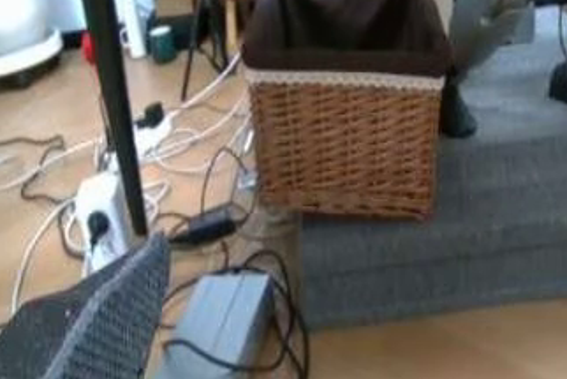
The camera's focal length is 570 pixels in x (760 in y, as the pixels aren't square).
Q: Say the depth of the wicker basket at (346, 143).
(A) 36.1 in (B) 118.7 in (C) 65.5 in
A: A
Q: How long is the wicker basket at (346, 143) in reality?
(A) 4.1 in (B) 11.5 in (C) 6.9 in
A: B
